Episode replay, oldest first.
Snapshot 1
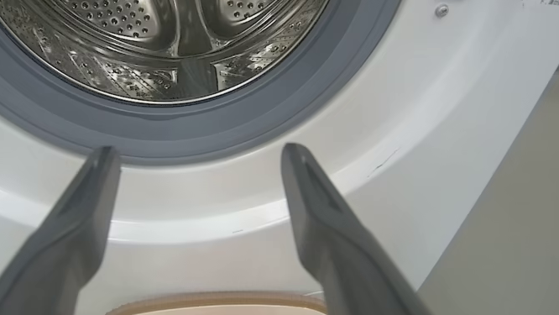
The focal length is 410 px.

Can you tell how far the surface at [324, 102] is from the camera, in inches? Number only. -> 15.6
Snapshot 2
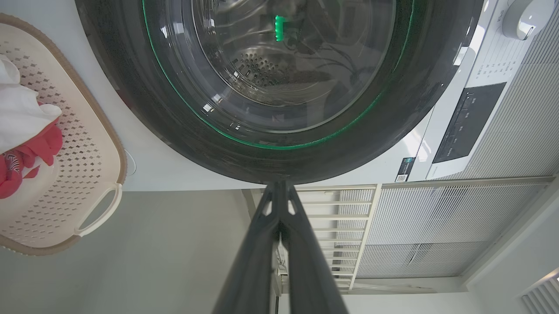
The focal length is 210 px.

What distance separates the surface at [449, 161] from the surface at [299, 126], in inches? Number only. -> 15.4
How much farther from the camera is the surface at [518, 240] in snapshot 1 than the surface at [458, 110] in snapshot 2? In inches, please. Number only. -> 19.7
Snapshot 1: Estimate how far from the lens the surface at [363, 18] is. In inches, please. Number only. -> 13.5
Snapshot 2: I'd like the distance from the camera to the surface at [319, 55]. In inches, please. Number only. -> 15.2
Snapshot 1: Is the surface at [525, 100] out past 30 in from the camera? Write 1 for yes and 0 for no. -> 0
